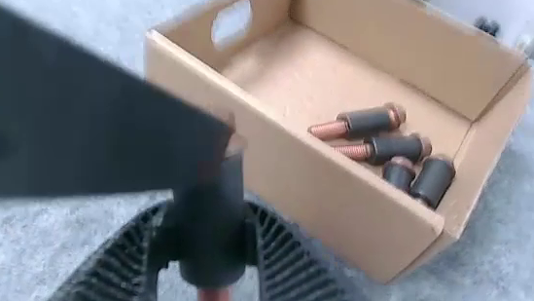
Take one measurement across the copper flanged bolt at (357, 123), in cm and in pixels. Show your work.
Real size ≈ 1.9 cm
Endpoints: (355, 111), (360, 138)
Apparent size = √((360 - 355)² + (138 - 111)²) = 27 px
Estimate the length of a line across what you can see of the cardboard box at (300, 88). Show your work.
Real size ≈ 20.1 cm
Endpoints: (173, 23), (483, 183)
Apparent size = √((483 - 173)² + (183 - 23)²) = 349 px
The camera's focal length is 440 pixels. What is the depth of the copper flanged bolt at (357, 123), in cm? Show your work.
Distance from the camera = focal length × real size / apparent size = 440 × 1.9 / 27 = 31.0 cm
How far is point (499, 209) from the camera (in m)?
0.299
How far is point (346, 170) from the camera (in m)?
0.219
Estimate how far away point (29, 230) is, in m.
0.239
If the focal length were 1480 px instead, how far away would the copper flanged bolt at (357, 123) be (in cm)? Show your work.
Distance from the camera = focal length × real size / apparent size = 1480 × 1.9 / 27 = 104.1 cm
